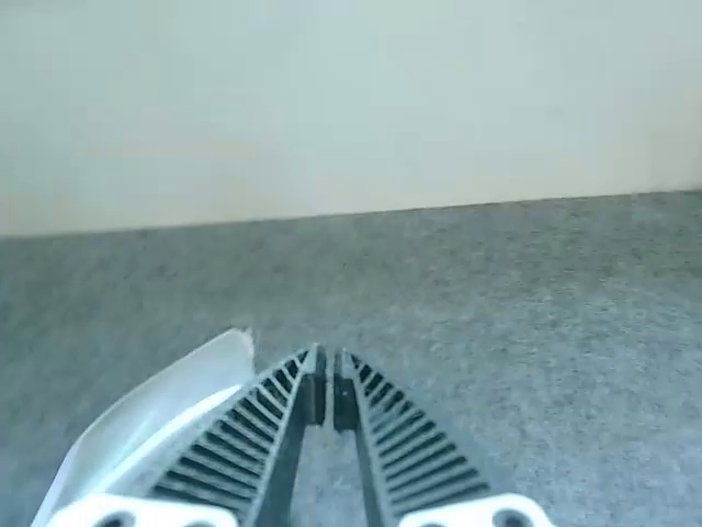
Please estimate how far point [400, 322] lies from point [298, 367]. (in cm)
Somewhere around 25.3 cm.

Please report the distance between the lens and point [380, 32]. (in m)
Somewhere near 0.357 m.

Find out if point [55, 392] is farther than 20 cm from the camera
yep

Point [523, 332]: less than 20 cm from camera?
nope

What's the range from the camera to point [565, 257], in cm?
Roughly 39.6 cm from the viewpoint.

